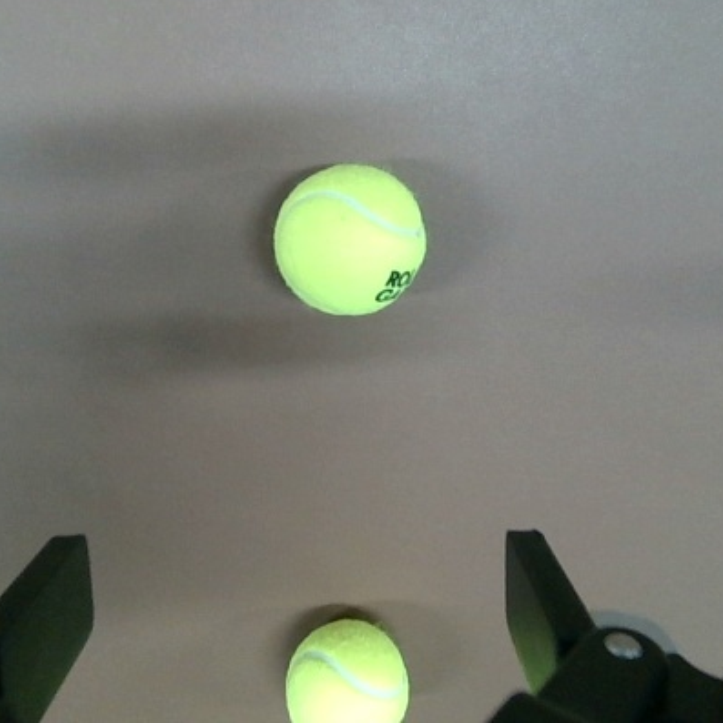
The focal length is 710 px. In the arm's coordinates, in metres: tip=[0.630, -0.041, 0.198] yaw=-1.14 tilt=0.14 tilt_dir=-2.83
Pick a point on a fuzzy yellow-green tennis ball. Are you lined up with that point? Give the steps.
Fuzzy yellow-green tennis ball: pixel (350, 230)
Going straight down, the gripper lands at: (326, 303)
Offset right in the image ≈ 0.013 m
Offset up in the image ≈ 0.047 m
Image right, in the arm's axes = (cos(yaw), sin(yaw)) = (cos(-1.14), sin(-1.14)) = (0.418, -0.909)
Image up, in the arm's axes = (-sin(yaw), cos(yaw)) = (0.909, 0.418)
Move = offset right × image right + offset up × image up = 0.013 × (0.418, -0.909) + 0.047 × (0.909, 0.418) = (0.048, 0.008) m
New position = tip + move = (0.630, -0.041) + (0.048, 0.008) = (0.678, -0.033) m
Length of the move = √(0.048² + 0.008²) = 0.049 m
Lined up (within 0.02 m)? 0.049 ≥ 0.02, so no
